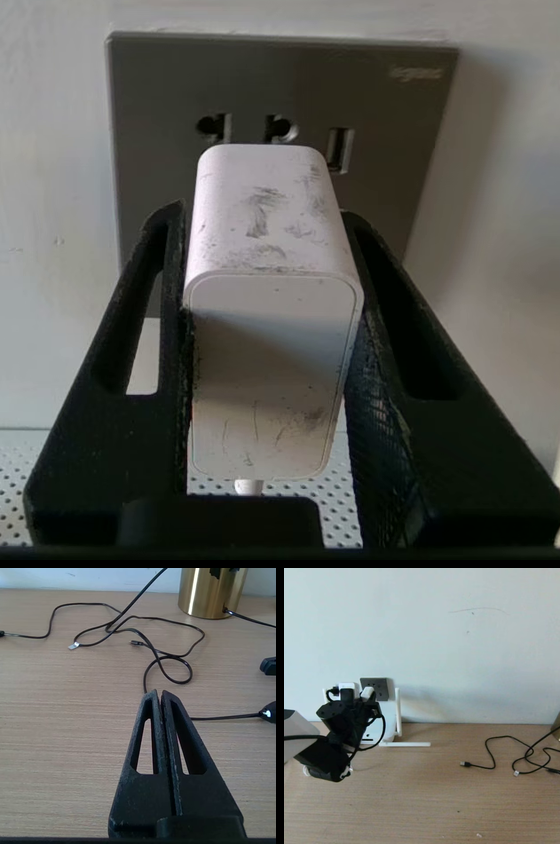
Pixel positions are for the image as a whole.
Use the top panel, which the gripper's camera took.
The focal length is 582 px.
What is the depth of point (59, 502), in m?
0.07
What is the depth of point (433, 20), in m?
0.15
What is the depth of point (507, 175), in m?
0.17
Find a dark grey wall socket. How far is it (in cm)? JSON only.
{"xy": [171, 99], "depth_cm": 15.0}
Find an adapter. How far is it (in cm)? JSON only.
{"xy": [271, 304], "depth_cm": 9.4}
